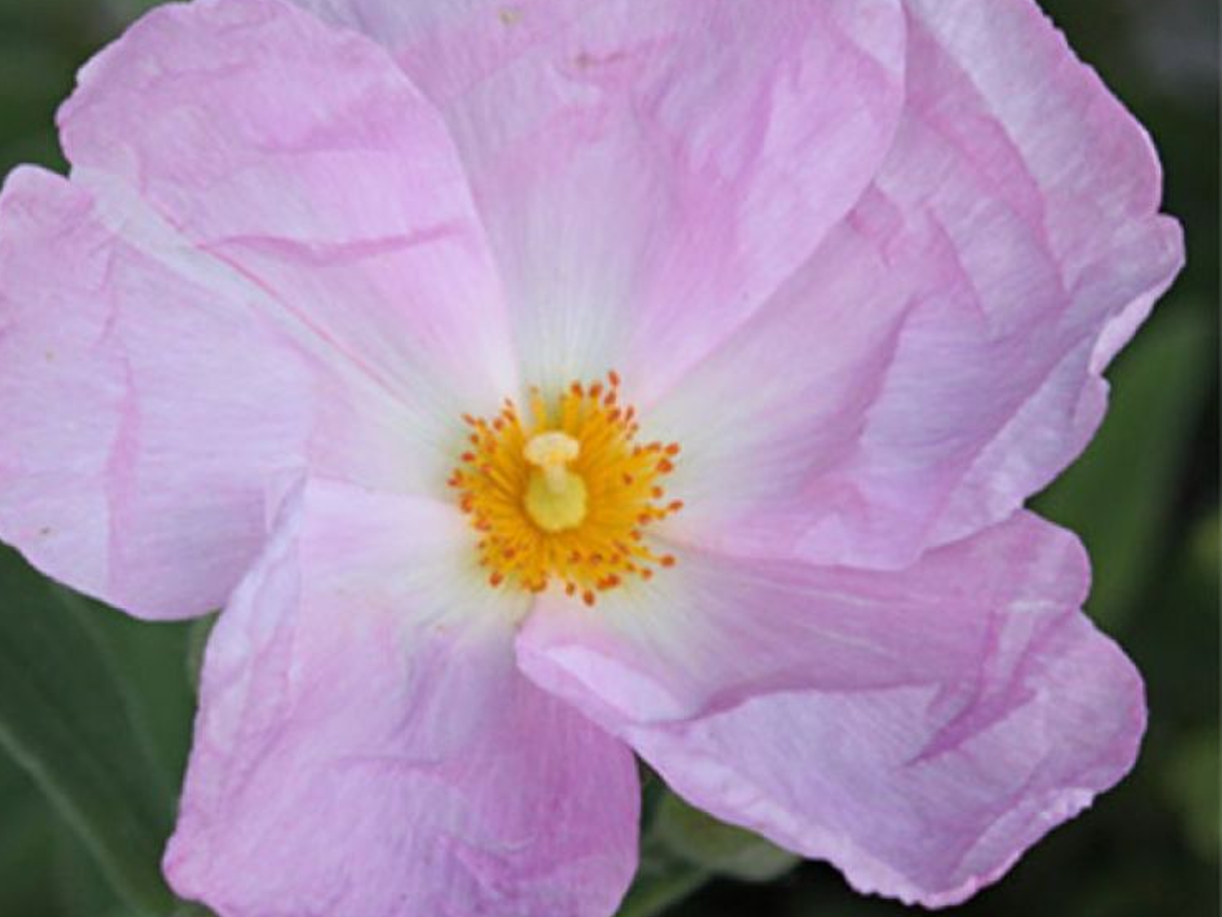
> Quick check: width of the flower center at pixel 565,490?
1.4 centimeters
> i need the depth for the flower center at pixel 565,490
21.4 centimeters
